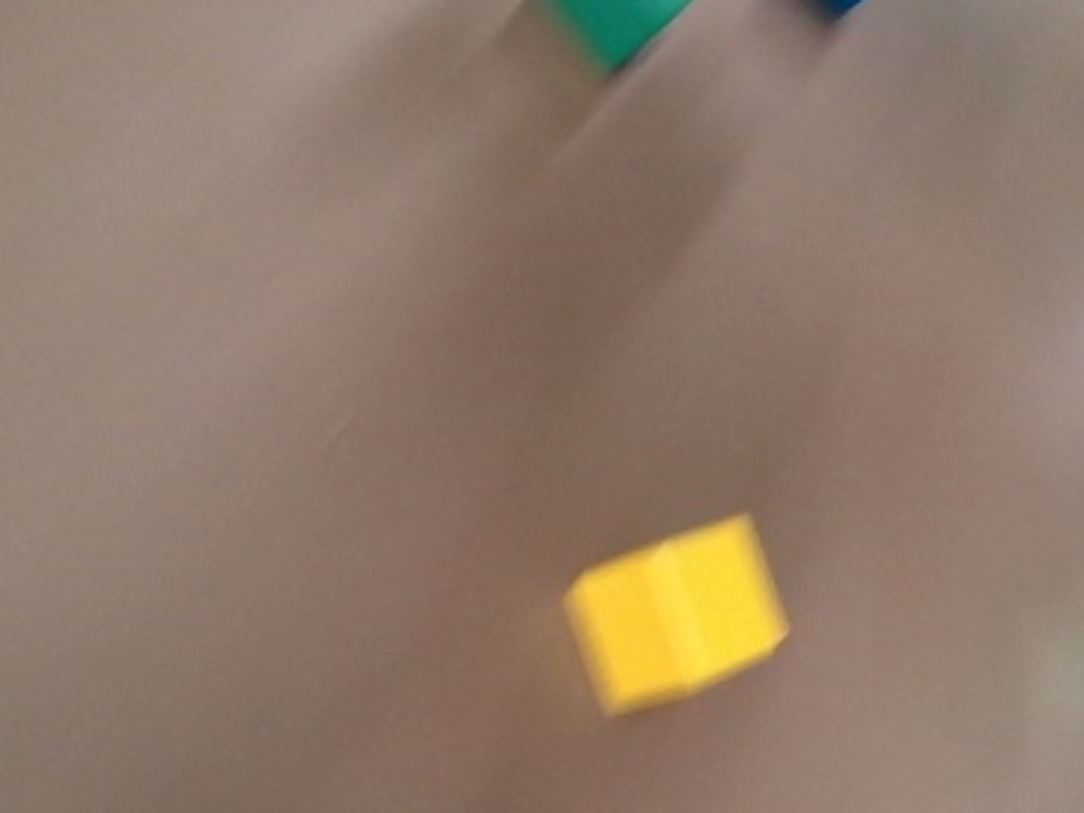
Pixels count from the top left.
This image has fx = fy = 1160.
- What would the yellow cube at <683, 611> measure tip to tip (inches)? A rough figure will do. Write numbers in words.
- three inches
- Any idea how wide the yellow cube at <683, 611> is (inches)? A rough figure will do. Write numbers in words.
- two inches
- From the camera, how far is the yellow cube at <683, 611> (inches)? A rough figure will do. Write numbers in words.
- sixteen inches
